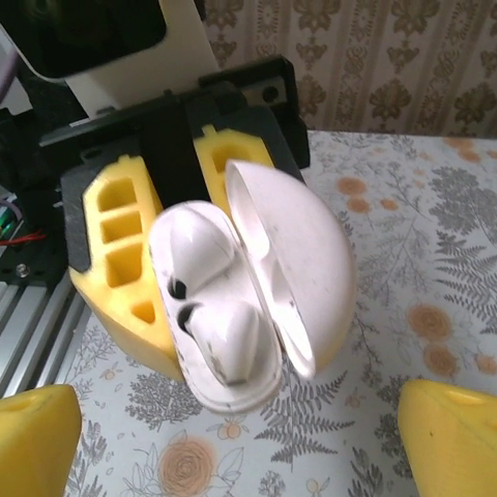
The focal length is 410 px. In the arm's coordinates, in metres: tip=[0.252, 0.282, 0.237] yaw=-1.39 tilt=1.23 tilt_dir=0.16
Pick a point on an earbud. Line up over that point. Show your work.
Earbud: pixel (203, 253)
Going straight down, the gripper lands at: (240, 402)
Gap right in the picture ≈ -0.009 m
Gap up in the picture ≈ 0.019 m
Picture right, in the arm's axes = (cos(yaw), sin(yaw)) = (cos(-1.39), sin(-1.39)) = (0.180, -0.984)
Picture up, in the arm's axes = (-sin(yaw), cos(yaw)) = (0.984, 0.180)
Move = gap right × picture right + gap up × picture up = -0.009 × (0.180, -0.984) + 0.019 × (0.984, 0.180) = (0.017, 0.012) m
New position = tip + move = (0.252, 0.282) + (0.017, 0.012) = (0.269, 0.294) m
Length of the move = √(0.017² + 0.012²) = 0.021 m
Lined up before the move (within 0.02 m)? 0.021 ≥ 0.02, so no
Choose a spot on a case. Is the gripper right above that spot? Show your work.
Case: pixel (290, 269)
Going straight down, the gripper lands at: (240, 402)
Gap right in the picture ≈ 0.007 m
Gap up in the picture ≈ 0.007 m
Picture right, in the arm's axes = (cos(yaw), sin(yaw)) = (cos(-1.39), sin(-1.39)) = (0.180, -0.984)
Picture up, in the arm's axes = (-sin(yaw), cos(yaw)) = (0.984, 0.180)
Move = gap right × picture right + gap up × picture up = 0.007 × (0.180, -0.984) + 0.007 × (0.984, 0.180) = (0.008, -0.006) m
New position = tip + move = (0.252, 0.282) + (0.008, -0.006) = (0.260, 0.276) m
Length of the move = √(0.008² + (-0.006)²) = 0.010 m
Lined up (within 0.02 m)? 0.010 < 0.02, so yes
